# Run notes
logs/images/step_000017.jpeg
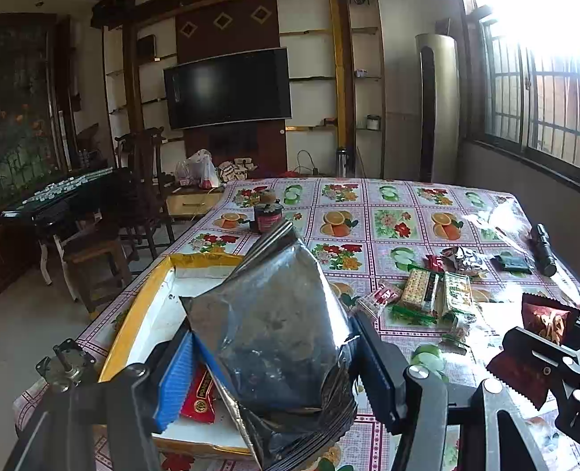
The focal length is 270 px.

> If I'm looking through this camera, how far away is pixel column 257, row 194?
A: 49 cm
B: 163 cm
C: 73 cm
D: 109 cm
C: 73 cm
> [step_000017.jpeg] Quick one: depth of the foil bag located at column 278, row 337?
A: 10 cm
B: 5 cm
A: 10 cm
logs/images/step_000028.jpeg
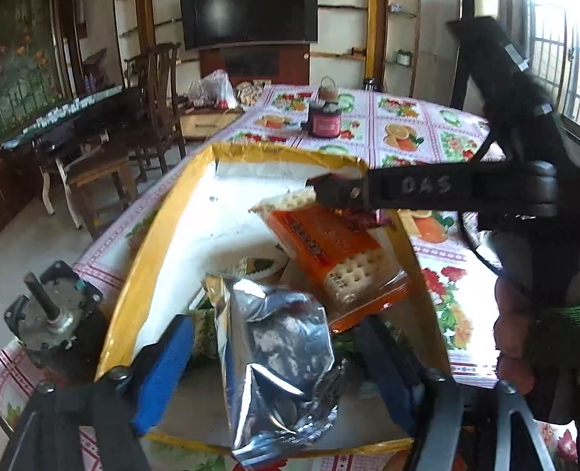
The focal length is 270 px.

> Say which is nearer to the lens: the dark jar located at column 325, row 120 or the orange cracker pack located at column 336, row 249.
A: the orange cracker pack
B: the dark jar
A: the orange cracker pack
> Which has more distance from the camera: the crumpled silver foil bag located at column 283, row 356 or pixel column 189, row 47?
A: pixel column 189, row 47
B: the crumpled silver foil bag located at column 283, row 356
A: pixel column 189, row 47
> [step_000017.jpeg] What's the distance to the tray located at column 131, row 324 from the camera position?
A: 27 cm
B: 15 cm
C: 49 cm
A: 27 cm
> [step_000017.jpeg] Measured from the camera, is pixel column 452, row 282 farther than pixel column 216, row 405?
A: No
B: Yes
B: Yes
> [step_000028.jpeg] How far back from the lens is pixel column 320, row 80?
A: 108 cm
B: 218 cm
B: 218 cm
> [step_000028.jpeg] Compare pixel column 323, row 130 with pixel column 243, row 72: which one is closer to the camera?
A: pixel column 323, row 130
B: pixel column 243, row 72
A: pixel column 323, row 130
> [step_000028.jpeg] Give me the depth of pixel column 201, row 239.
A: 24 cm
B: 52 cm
A: 24 cm
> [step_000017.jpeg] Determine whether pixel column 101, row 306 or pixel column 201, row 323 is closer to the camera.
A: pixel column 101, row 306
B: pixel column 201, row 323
B: pixel column 201, row 323
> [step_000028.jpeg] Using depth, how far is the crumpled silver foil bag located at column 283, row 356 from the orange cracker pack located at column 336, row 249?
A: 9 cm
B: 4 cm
A: 9 cm
